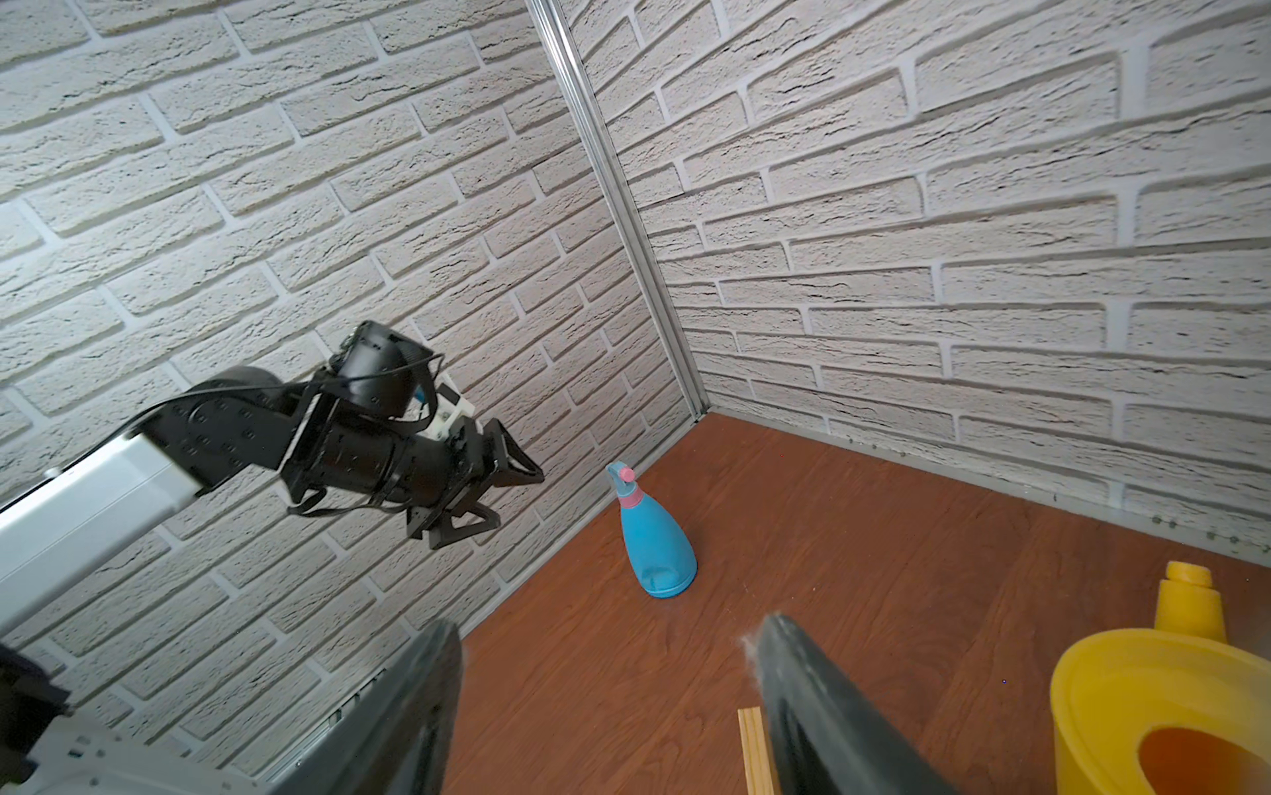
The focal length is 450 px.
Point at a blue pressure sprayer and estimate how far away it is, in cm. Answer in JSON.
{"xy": [659, 550], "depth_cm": 57.0}
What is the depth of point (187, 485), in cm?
29.0
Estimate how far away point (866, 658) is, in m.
0.438
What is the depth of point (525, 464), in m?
0.454
